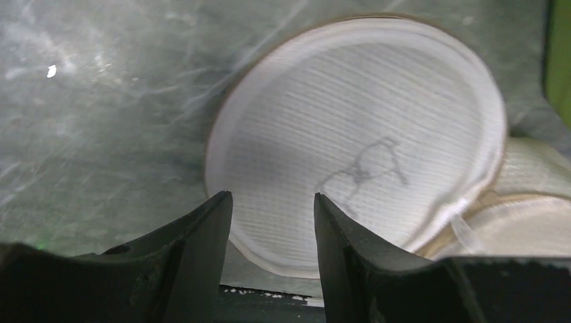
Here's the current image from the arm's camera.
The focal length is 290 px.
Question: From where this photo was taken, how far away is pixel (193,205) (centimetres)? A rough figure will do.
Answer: 17 cm

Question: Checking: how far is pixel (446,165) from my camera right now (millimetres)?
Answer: 171 mm

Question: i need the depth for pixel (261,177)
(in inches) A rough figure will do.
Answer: 6 in

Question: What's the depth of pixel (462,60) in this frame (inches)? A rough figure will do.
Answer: 6 in

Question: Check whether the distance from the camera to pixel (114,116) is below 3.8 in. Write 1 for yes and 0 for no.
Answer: 0

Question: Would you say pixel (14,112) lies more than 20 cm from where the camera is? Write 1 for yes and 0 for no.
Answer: 0

